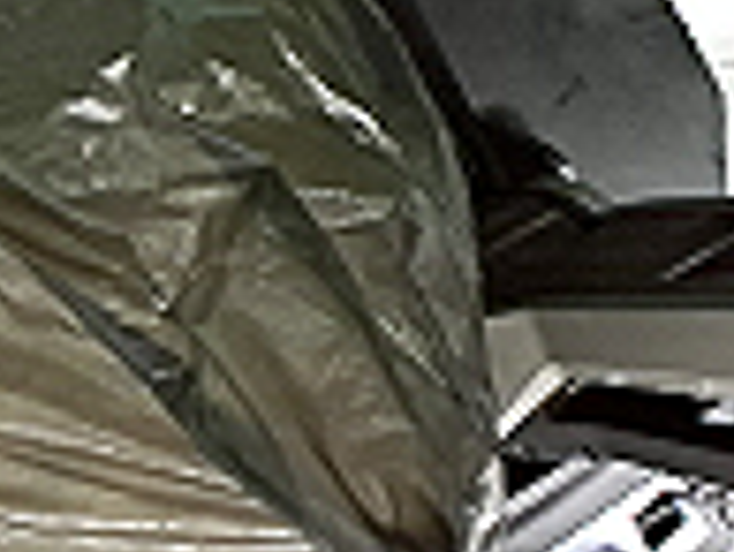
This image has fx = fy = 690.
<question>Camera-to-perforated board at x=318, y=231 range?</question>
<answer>I can't see the perforated board here.</answer>
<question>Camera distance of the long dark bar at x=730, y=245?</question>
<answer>Its depth is about 0.289 m.</answer>
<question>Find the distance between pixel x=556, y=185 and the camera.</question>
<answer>The depth is 0.445 m.</answer>
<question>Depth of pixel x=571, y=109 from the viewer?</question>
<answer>Maybe 0.545 m.</answer>
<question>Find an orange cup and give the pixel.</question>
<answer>I don't see any orange cup in this image.</answer>
